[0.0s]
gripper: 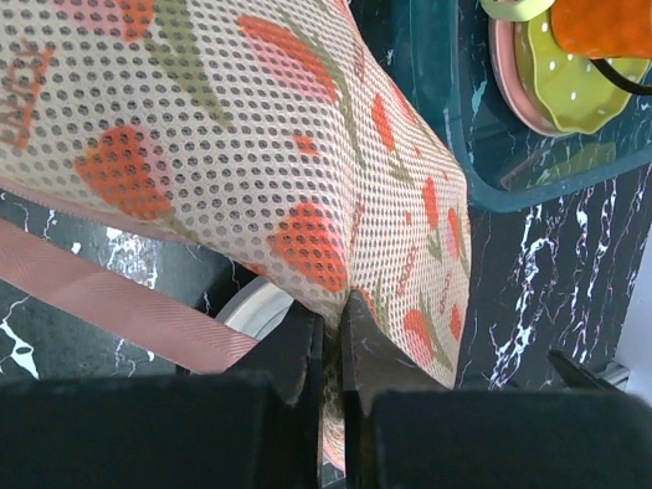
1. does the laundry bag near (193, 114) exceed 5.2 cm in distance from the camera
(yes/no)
Yes
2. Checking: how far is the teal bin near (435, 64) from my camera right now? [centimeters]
27.2 cm
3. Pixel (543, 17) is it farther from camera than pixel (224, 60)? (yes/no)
Yes
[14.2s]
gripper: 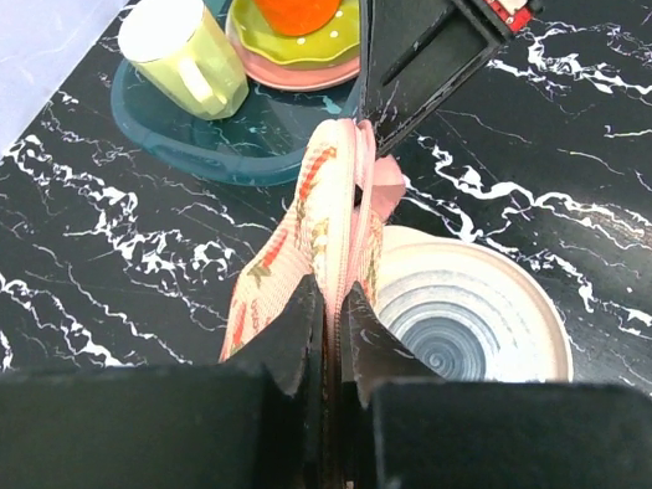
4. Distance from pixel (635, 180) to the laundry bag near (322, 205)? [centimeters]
33.3 cm
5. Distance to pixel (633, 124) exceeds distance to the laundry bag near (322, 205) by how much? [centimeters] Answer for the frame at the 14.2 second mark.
23.2 cm
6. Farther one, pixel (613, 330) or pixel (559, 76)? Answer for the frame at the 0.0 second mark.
Pixel (613, 330)
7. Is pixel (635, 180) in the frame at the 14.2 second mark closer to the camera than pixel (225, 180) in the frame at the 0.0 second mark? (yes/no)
No
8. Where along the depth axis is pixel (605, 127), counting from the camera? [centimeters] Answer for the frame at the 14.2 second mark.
39.3 cm
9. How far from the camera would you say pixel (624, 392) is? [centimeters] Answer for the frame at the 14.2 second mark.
3.5 cm
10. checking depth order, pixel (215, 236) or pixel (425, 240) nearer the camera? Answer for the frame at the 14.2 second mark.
Pixel (425, 240)
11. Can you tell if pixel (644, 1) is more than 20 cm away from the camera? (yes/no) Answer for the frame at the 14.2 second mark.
Yes
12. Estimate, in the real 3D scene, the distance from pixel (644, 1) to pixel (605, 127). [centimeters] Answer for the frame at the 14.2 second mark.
13.5 cm
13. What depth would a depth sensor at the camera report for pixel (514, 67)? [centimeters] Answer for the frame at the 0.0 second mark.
39.3 cm
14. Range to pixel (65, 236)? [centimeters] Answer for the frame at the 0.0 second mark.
27.4 cm
